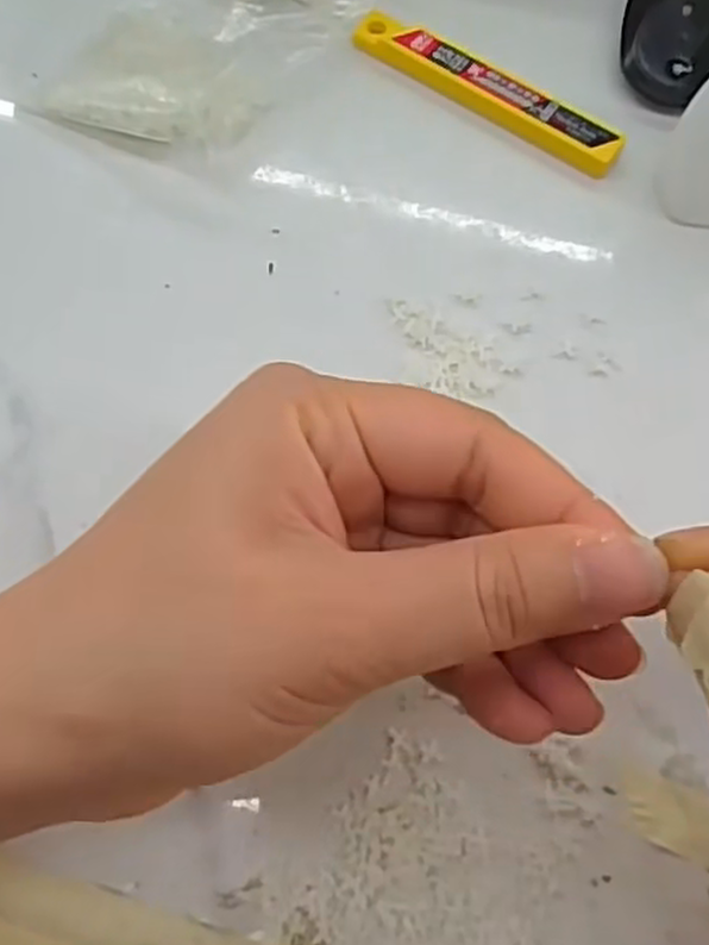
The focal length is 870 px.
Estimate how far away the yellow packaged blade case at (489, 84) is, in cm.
30.2
